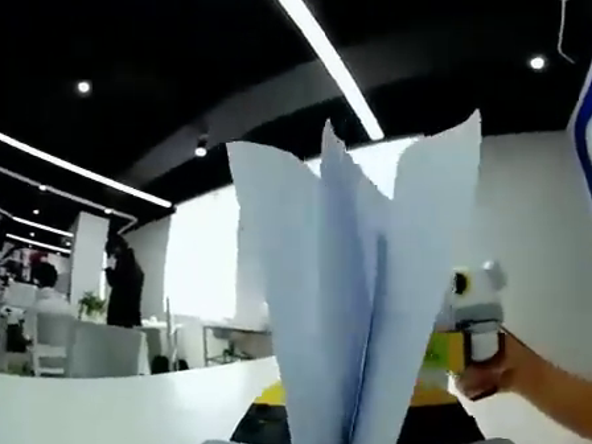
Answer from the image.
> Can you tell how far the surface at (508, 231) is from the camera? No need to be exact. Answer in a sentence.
The surface at (508, 231) appears at a camera distance of 184cm.
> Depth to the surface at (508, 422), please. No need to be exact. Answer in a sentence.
Relative to the camera, the surface at (508, 422) sits at a depth of 29cm.
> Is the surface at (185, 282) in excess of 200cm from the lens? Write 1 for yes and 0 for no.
1
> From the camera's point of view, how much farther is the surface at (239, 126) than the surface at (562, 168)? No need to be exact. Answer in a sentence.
Along the optical axis, the surface at (239, 126) is offset behind the surface at (562, 168) by 124cm.
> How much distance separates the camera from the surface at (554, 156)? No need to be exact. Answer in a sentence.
The depth at the surface at (554, 156) is 168cm.
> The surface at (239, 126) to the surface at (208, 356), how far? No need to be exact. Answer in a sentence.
distance from the surface at (239, 126) to the surface at (208, 356) is roughly 270cm
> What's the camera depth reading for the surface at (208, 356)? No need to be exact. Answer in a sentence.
Relative to the camera, the surface at (208, 356) sits at a depth of 307cm.
